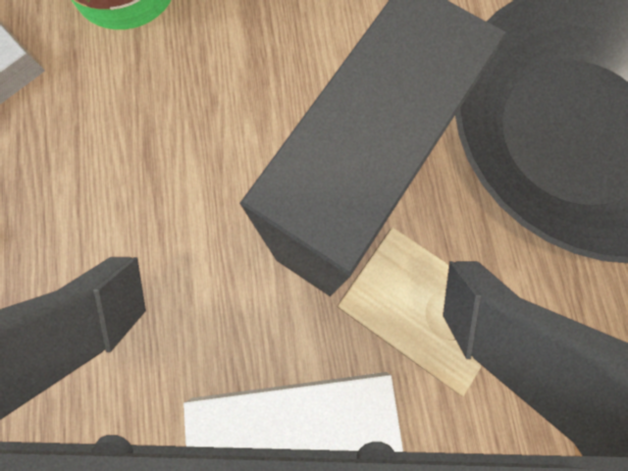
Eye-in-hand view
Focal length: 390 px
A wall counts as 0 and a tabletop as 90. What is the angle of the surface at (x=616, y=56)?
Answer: 61 degrees
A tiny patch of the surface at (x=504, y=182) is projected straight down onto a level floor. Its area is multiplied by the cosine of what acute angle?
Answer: 34 degrees
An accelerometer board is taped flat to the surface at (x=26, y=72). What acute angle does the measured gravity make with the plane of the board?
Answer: 0 degrees
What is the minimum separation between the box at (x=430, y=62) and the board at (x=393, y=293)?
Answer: 5 millimeters
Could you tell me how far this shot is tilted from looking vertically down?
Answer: 12 degrees
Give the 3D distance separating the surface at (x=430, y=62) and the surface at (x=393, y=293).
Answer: 107 millimeters
